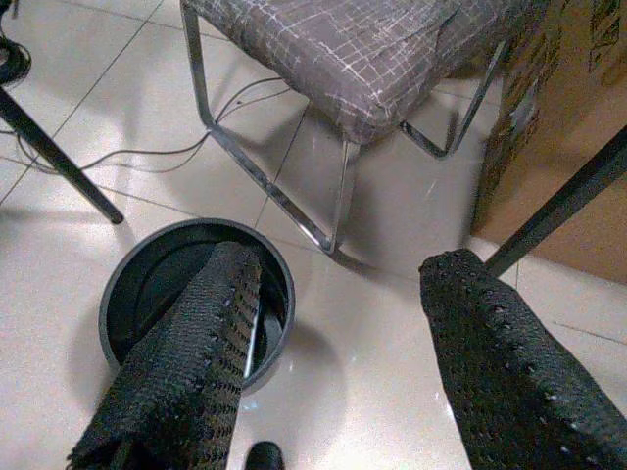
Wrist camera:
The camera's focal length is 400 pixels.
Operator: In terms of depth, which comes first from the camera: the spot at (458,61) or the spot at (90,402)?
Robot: the spot at (458,61)
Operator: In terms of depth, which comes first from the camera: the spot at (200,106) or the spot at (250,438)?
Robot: the spot at (250,438)
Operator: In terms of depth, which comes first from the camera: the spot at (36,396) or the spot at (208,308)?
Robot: the spot at (208,308)
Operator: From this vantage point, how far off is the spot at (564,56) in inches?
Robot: approx. 24.5 inches
